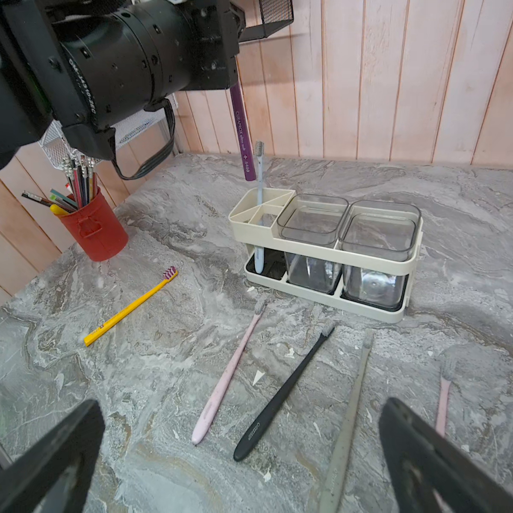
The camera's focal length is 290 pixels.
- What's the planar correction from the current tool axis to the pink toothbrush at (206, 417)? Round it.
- 4 cm left, then 22 cm down
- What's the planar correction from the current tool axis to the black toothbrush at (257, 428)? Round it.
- 1 cm right, then 21 cm down
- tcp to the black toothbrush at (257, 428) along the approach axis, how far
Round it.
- 14 cm
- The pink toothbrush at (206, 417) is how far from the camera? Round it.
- 33 cm
